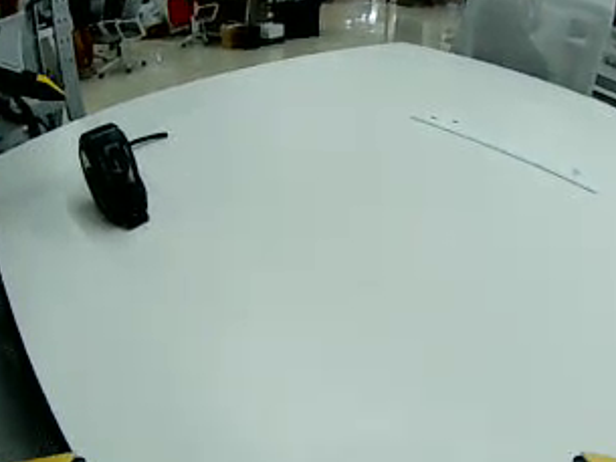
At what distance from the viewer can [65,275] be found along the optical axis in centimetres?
33.2

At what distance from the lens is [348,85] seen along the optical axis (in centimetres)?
77.0

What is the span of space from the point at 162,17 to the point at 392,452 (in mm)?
5611

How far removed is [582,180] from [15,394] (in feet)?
2.144

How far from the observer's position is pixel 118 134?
0.378 meters

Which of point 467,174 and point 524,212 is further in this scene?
point 467,174

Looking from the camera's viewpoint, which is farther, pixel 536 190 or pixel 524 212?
pixel 536 190

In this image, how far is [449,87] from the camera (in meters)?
0.797

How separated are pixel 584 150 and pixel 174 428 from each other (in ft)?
2.201

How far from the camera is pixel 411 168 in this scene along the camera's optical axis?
1.586 feet

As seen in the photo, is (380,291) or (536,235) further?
(536,235)

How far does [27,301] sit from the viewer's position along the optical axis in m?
0.303

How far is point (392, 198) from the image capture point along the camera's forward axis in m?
0.425

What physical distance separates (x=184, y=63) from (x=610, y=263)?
4271 millimetres

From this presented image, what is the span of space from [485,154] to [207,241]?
37.8cm

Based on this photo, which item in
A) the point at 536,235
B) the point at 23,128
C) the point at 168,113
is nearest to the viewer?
the point at 536,235

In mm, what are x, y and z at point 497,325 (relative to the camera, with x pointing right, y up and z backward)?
(137, -68, -283)

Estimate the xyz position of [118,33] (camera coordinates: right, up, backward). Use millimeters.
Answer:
(-2153, 2259, -4133)

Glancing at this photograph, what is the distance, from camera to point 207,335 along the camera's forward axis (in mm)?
279

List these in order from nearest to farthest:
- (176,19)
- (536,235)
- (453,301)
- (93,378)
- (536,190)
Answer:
(93,378), (453,301), (536,235), (536,190), (176,19)

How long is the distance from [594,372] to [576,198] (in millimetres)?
272

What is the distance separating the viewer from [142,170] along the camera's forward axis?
489 mm

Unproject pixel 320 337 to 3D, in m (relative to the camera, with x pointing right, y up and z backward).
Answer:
(0.008, -0.071, -0.278)
